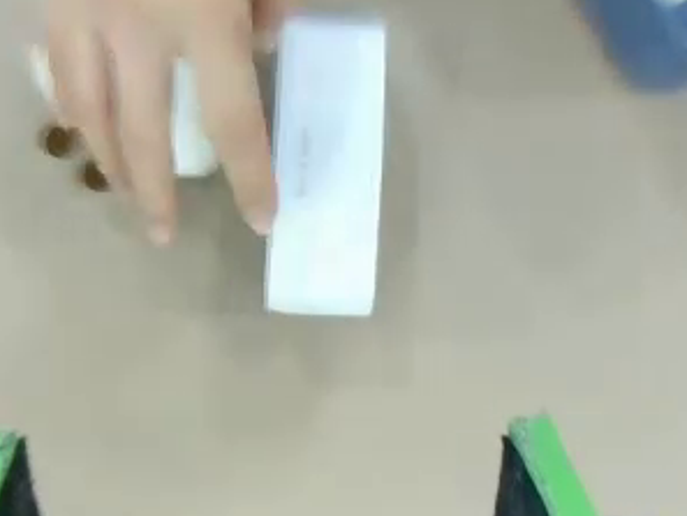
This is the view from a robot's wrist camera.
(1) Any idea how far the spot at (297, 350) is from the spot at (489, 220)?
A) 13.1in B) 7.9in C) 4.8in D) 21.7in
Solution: C) 4.8in
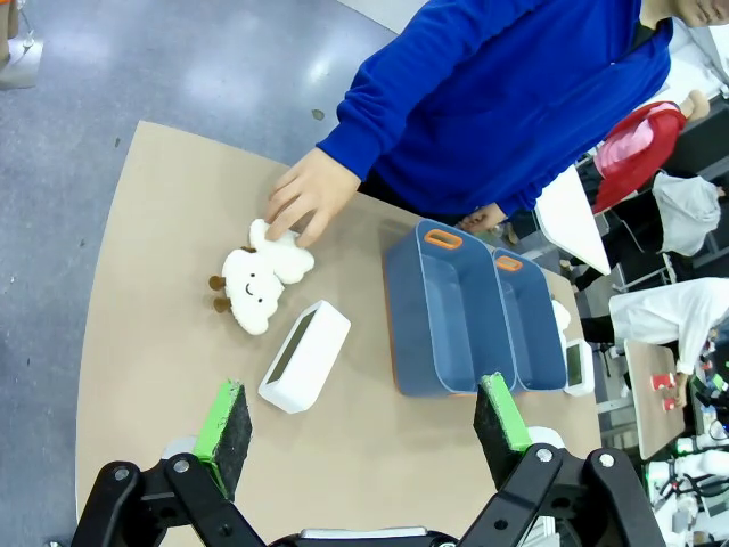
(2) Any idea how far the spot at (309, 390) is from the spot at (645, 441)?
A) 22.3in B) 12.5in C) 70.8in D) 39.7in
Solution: C) 70.8in
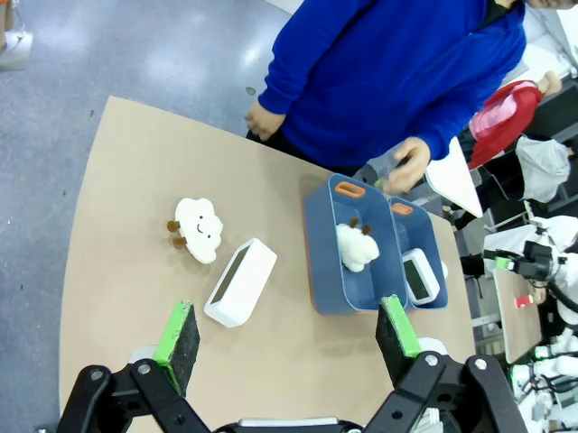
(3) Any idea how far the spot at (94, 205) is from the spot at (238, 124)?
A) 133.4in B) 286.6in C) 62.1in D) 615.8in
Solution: C) 62.1in
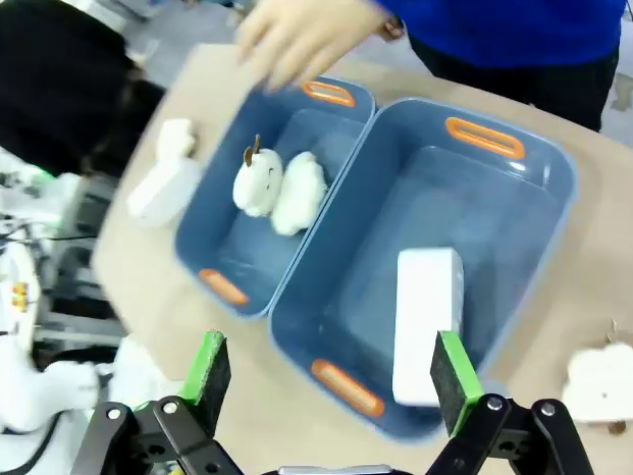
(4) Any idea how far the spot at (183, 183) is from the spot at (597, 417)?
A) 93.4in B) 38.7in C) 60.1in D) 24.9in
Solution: D) 24.9in
